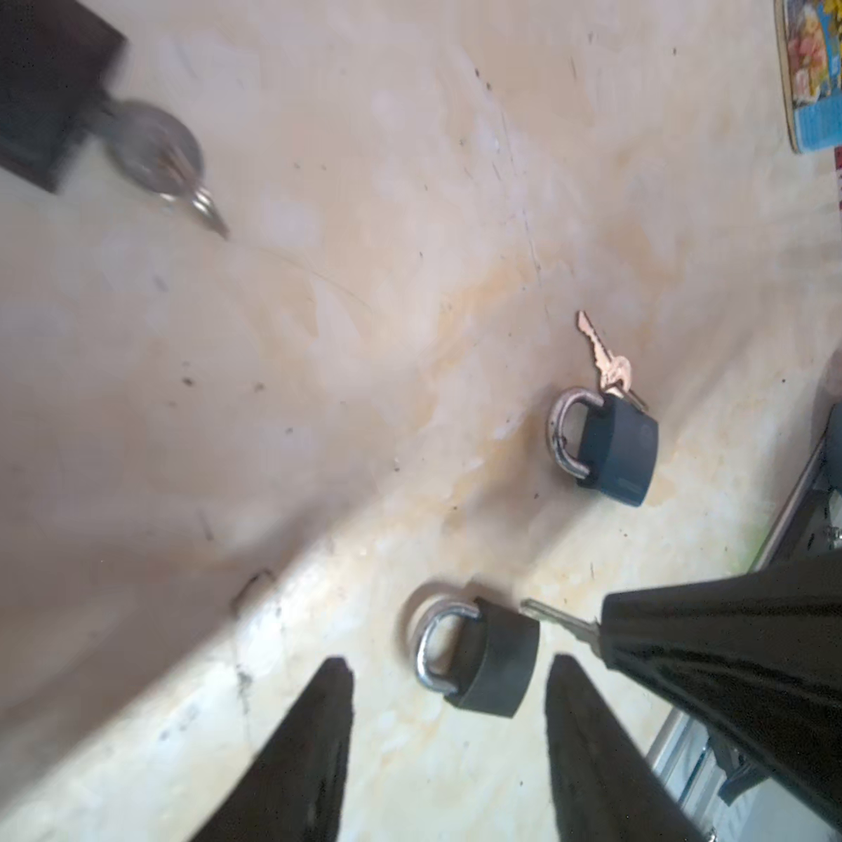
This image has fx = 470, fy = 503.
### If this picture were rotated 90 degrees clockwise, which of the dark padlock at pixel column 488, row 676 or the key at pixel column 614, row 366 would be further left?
the dark padlock

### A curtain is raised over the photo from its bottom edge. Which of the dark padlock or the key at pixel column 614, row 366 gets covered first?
the dark padlock

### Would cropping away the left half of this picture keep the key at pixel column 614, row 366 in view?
yes

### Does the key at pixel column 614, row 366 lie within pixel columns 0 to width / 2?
no

